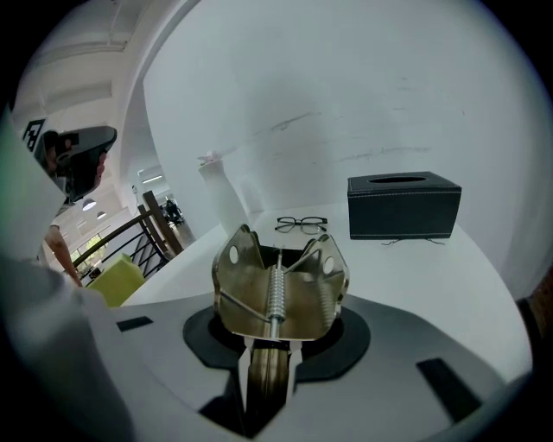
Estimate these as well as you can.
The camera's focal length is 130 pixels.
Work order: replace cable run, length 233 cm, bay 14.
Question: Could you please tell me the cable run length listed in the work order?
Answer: 233 cm

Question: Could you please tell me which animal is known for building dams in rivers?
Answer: The beaver

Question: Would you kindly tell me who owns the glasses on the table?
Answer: I'm sorry, but the photo can't show who owns the glasses.

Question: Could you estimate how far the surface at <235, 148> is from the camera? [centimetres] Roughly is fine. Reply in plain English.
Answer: The camera is separated from the surface at <235, 148> by 46cm.

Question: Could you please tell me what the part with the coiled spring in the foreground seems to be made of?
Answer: It seems to be made of shiny metal.

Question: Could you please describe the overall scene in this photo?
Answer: This is a wide, rounded view over a white table, with a metal mechanism with a spring in the foreground and a few items on the tabletop beyond it. A pale wall stands behind the table, and to the left the view opens onto a bright interior with railings and ceiling lights.

